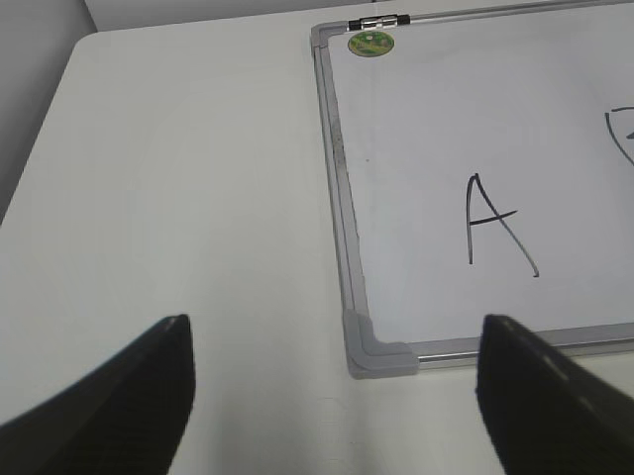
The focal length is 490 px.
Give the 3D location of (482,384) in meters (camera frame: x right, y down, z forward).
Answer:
(0.039, 0.038, 0.115)

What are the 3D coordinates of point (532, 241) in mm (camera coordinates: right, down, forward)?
(175, 17, 399)

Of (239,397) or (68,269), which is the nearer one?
(239,397)

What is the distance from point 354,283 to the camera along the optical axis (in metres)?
0.387

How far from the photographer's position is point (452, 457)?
0.306 m

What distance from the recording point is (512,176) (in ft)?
1.462

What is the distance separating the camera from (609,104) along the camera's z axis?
1.634 feet

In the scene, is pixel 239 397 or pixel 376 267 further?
pixel 376 267

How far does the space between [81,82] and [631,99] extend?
0.613 metres

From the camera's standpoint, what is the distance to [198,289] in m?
0.397

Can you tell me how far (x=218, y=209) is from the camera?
1.477ft

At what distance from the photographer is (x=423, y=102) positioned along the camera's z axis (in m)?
0.522

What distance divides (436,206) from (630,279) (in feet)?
0.509

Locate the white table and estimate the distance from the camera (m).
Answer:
(179, 178), 0.479 m

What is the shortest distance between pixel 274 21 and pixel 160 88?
18.4 centimetres

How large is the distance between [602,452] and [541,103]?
1.645ft

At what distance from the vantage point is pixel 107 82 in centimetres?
58.9

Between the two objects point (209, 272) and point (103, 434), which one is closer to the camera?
point (103, 434)
